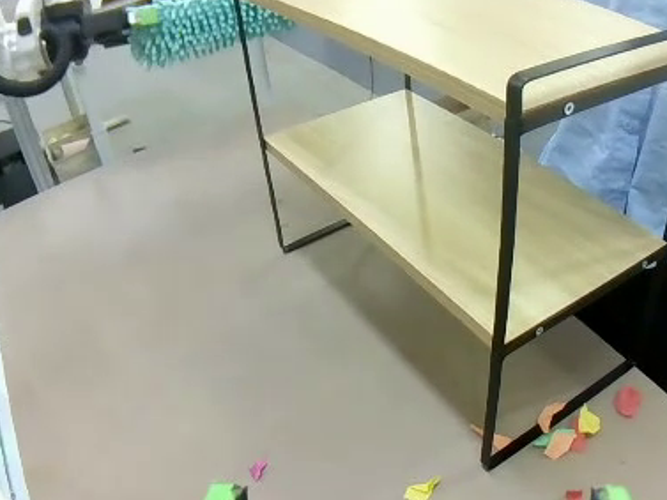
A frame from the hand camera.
distance camera to the table at (167, 347)	71 centimeters
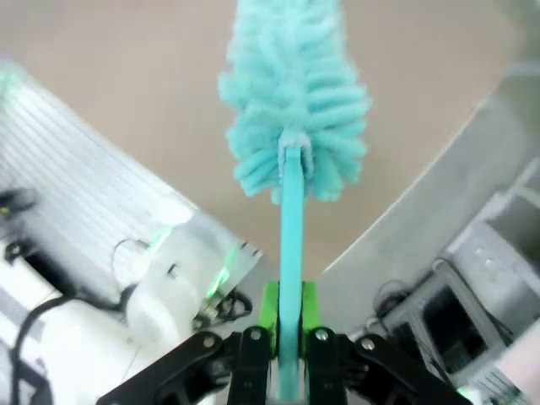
distance camera to the duster at (295, 109)	13 centimeters
